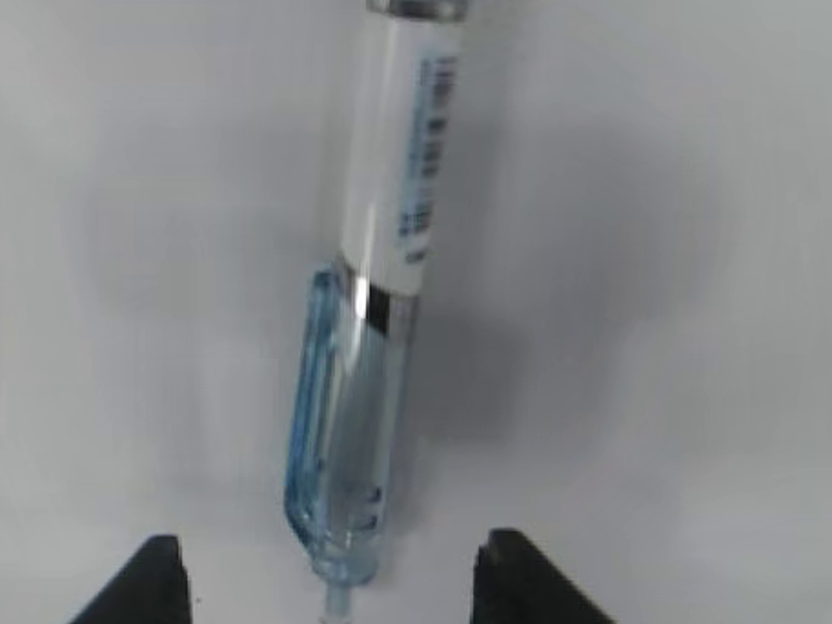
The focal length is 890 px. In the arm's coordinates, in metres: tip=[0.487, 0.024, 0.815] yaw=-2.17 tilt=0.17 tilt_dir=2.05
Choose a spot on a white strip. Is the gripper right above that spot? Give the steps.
White strip: at (410, 55)
Going straight down, the gripper lands at: (332, 491)
Offset right in the image ≈ 0.007 m
Offset up in the image ≈ 0.062 m
Image right, in the arm's axes = (cos(yaw), sin(yaw)) = (cos(-2.17), sin(-2.17)) = (-0.564, -0.826)
Image up, in the arm's axes = (-sin(yaw), cos(yaw)) = (0.826, -0.564)
Move = offset right × image right + offset up × image up = 0.007 × (-0.564, -0.826) + 0.062 × (0.826, -0.564) = (0.047, -0.041) m
Target = tip + move = (0.487, 0.024) + (0.047, -0.041) = (0.534, -0.017) m
Distance to move = √(0.047² + (-0.041)²) = 0.062 m
Lined up (within 0.02 m)? 0.062 ≥ 0.02, so no
